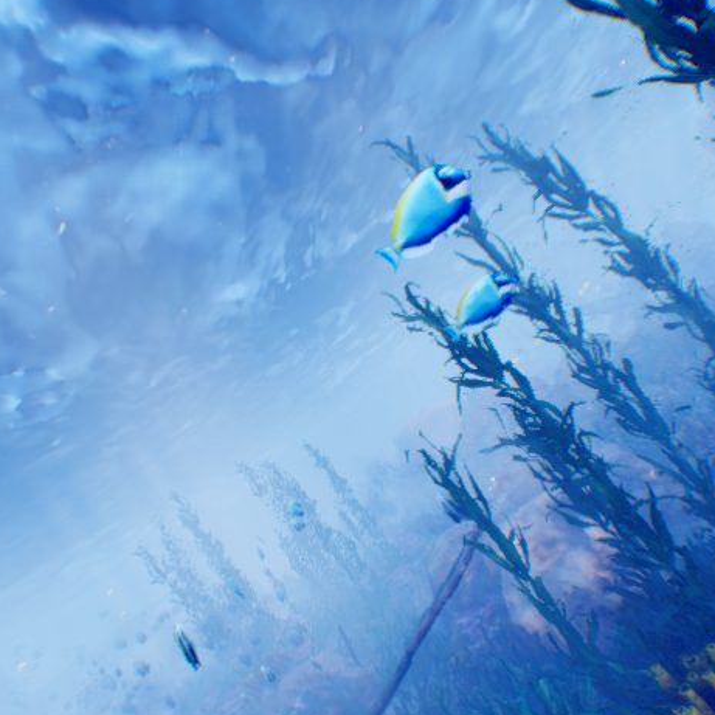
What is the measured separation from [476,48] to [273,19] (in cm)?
884

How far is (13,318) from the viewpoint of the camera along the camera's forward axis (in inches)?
463

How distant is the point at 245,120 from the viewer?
12.2 meters

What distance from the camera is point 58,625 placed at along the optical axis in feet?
202

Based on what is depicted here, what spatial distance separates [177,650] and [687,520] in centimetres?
3820

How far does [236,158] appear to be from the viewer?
13.0m

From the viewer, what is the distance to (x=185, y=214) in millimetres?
13297

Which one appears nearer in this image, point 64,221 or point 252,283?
point 64,221

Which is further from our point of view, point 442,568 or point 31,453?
point 31,453

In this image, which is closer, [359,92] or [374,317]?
[359,92]

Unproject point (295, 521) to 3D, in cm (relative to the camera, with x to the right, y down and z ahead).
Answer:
(-121, 315, 914)

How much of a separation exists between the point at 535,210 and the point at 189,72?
3874 cm

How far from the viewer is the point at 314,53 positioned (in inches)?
475

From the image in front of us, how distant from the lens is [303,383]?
1553 inches

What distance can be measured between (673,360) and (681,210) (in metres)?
46.3

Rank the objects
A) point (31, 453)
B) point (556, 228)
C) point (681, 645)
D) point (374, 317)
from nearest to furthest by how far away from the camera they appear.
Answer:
point (681, 645) < point (31, 453) < point (374, 317) < point (556, 228)

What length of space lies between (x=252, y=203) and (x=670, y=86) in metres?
37.8

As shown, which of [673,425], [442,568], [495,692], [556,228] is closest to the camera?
[495,692]

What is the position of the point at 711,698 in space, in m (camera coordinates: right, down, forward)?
(3.19, 3.13, 4.62)

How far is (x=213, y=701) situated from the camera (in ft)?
54.8

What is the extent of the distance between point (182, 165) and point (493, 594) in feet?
39.4

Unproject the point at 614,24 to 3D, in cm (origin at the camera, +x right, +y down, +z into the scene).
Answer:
(1044, -1365, 2303)

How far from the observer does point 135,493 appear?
32.8m
